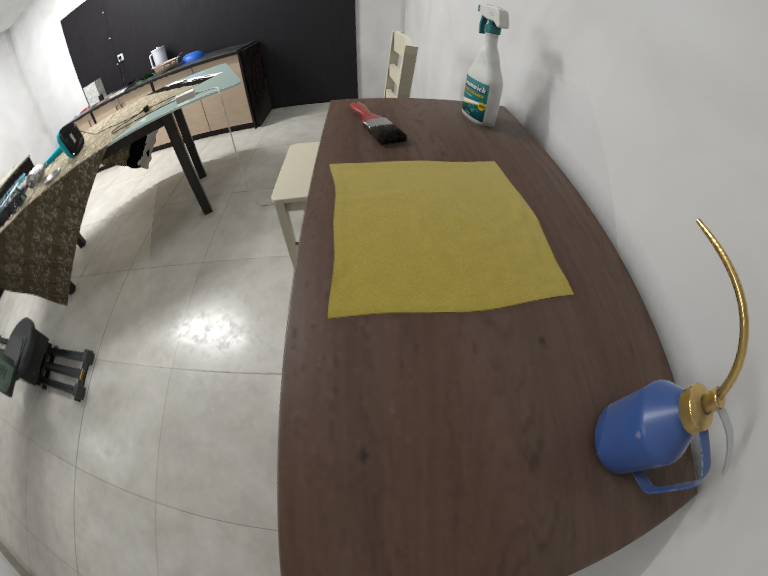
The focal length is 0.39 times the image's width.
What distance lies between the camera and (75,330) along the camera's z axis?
1.114 m

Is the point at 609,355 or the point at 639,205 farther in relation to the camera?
the point at 639,205

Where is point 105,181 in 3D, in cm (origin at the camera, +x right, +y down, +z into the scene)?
(-301.2, -115.2, 208.4)

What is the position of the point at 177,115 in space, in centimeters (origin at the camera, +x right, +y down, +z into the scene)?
(-137.4, -114.8, 142.2)

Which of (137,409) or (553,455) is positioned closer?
(553,455)

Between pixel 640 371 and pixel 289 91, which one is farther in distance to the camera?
pixel 289 91

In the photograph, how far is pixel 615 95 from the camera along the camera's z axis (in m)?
0.288

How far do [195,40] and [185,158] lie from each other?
192.4cm

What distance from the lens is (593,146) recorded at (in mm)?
374

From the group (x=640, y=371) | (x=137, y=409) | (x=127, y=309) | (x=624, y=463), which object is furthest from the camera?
(x=127, y=309)

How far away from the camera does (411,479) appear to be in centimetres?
20.6

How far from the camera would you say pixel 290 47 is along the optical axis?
2.085 meters

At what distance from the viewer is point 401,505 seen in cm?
19.4

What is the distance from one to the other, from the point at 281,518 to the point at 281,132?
2681mm

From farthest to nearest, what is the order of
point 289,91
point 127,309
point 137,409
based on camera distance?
1. point 289,91
2. point 127,309
3. point 137,409

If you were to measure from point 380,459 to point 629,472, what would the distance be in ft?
0.839

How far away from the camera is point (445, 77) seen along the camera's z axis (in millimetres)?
1138

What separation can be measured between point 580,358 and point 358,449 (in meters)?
0.240

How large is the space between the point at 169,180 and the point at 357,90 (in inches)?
77.53

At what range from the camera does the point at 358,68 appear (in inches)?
93.21

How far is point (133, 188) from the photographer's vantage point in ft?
6.268

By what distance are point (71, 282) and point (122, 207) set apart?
0.816 metres

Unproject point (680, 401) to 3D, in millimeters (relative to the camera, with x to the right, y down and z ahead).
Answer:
(224, 86, 134)
